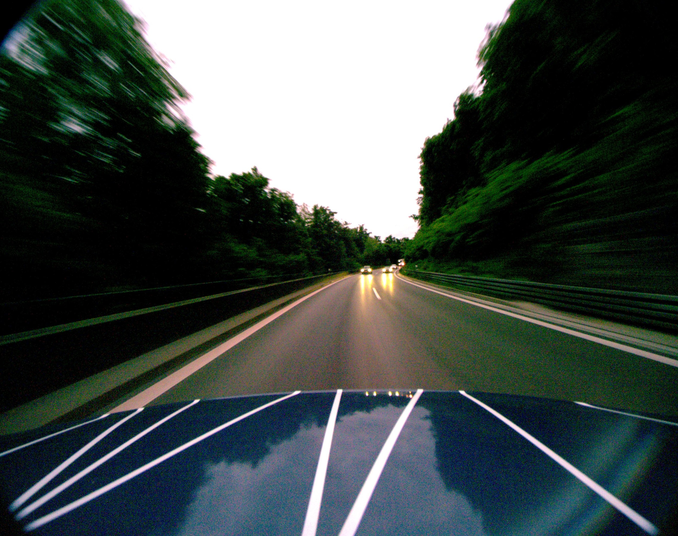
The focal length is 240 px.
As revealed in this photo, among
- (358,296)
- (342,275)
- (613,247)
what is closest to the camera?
(613,247)

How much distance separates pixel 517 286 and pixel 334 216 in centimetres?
6472

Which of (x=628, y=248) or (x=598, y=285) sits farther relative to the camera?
(x=598, y=285)

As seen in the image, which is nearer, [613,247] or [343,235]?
[613,247]

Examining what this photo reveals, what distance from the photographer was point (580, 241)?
666cm

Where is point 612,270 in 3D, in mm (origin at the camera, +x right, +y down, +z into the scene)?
(6574, -2, 5739)

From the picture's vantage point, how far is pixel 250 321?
711cm

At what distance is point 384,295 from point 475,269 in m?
6.92

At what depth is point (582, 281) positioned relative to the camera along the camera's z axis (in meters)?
6.55

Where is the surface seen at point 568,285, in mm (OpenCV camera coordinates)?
(6741, 450, 7048)

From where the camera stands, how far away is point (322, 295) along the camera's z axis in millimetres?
14256

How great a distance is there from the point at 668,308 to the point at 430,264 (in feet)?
84.3

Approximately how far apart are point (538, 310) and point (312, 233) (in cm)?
5180

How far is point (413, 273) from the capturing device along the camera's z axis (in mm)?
29879

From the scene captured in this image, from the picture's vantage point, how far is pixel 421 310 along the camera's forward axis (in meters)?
8.97

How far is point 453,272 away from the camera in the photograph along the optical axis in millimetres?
18198

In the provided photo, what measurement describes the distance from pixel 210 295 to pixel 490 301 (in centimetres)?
1509

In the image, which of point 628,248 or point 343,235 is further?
point 343,235

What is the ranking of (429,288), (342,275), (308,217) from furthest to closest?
1. (308,217)
2. (342,275)
3. (429,288)

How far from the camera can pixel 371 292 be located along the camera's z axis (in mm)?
15333

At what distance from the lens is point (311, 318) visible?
7.92 metres

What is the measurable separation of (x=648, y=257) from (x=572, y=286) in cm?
188

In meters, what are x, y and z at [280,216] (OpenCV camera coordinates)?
(-11.90, -10.69, 47.48)
